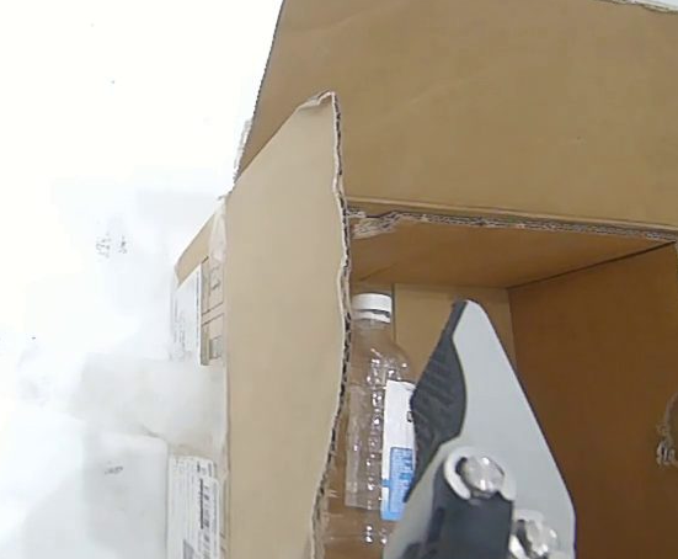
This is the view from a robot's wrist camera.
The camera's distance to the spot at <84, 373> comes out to forty centimetres.
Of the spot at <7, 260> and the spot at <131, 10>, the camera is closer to the spot at <7, 260>.
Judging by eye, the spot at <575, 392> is fifty centimetres from the camera.
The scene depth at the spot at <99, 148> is forty-four centimetres.
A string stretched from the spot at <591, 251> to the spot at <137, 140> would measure thirty-three centimetres.
